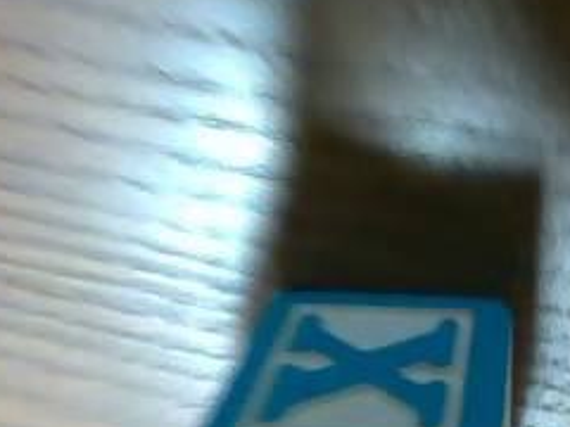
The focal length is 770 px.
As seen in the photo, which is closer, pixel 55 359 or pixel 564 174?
pixel 564 174

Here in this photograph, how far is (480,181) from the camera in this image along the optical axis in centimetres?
8.4

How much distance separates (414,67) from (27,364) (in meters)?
0.073

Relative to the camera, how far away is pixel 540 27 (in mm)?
74

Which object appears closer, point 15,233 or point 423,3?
point 423,3

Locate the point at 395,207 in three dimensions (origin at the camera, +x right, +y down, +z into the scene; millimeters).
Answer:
(13, -1, 89)

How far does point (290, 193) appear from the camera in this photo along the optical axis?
92 millimetres

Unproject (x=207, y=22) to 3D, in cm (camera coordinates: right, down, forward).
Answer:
(-0.7, -2.0, 8.5)

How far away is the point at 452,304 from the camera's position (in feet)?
0.296

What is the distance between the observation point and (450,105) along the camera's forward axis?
8.1 centimetres

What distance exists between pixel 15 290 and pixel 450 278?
2.32 inches

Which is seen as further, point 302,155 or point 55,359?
point 55,359

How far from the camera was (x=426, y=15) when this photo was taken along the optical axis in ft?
0.253

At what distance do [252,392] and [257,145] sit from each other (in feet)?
0.090

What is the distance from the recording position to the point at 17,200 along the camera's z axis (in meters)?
0.105

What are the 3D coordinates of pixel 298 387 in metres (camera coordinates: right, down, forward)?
(0.002, 0.019, 0.084)

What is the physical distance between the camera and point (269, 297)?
10.1 centimetres

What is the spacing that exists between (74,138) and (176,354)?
32 millimetres

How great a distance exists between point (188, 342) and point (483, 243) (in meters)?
0.043

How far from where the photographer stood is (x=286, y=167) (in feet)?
0.297
